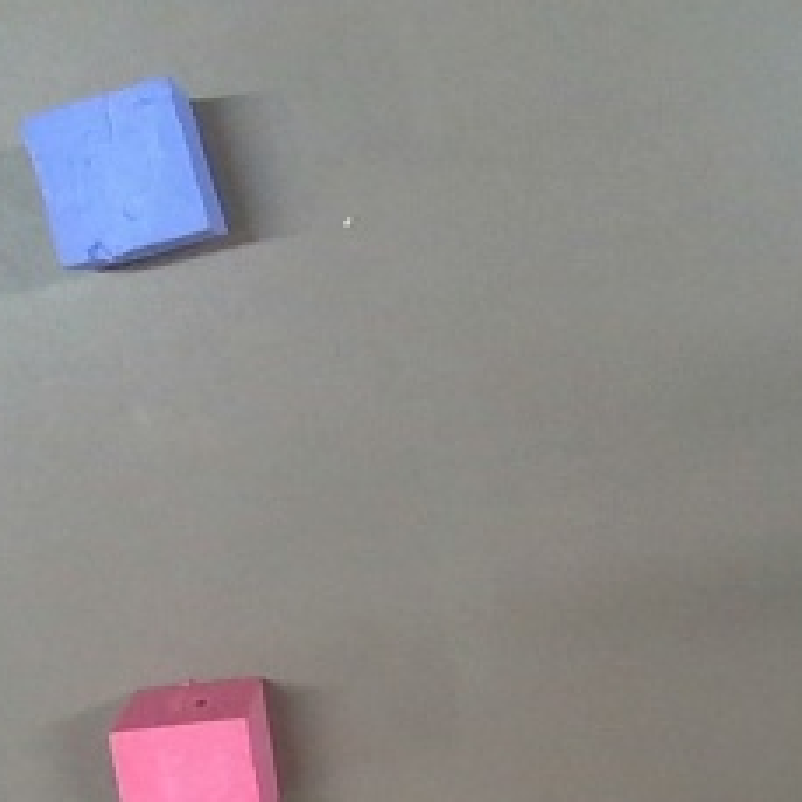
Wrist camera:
Which direction on screen, down or up, brings the pinkish-red cube located at column 190, row 747 to the purple-blue cube located at column 120, row 162? up
Can you tell me if the purple-blue cube located at column 120, row 162 is too wide for a gripper that opens to 2.5 cm? Write 1 for yes and 0 for no. 1
Tell me: right or left, which way does the purple-blue cube located at column 120, row 162 have to move to be centred across the width of the photo? right
